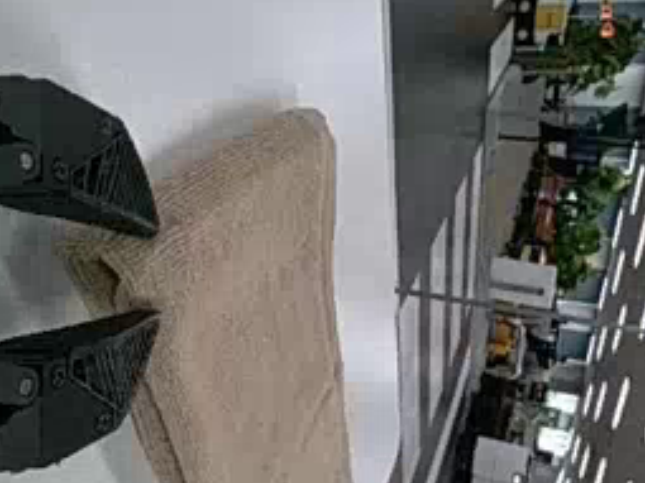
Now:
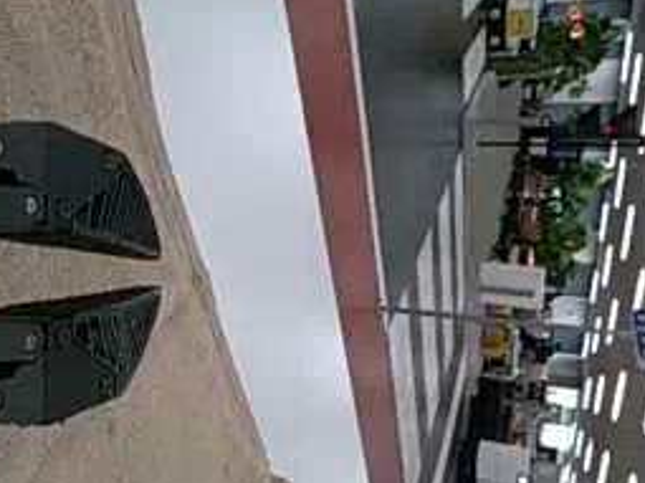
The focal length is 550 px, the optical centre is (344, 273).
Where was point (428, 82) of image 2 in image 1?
[453, 71]
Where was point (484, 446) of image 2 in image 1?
[482, 442]
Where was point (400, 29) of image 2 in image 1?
[433, 8]
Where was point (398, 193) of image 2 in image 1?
[418, 176]
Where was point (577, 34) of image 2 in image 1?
[608, 33]
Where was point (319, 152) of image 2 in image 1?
hidden
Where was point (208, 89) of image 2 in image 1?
out of view
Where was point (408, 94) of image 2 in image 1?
[435, 77]
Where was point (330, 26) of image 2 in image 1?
hidden
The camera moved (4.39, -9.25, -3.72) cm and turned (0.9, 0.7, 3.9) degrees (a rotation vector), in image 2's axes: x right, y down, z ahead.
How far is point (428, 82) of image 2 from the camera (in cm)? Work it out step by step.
In image 1: (453, 71)
Lens distortion: small
With the camera's turn undone = (453, 71) rotated by (-0.9, -0.7, -3.9) degrees = (432, 75)
Shift in y = 75 - 82 = -7 px, too small to triangulate
Depth by eye: about 472.9 cm
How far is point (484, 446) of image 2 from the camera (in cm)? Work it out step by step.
In image 1: (482, 442)
Lens distortion: small
With the camera's turn undone = (482, 442) rotated by (-0.9, -0.7, -3.9) degrees = (487, 441)
Shift in y = 441 - 446 = -5 px, too small to triangulate
Depth by eye: about 836.9 cm
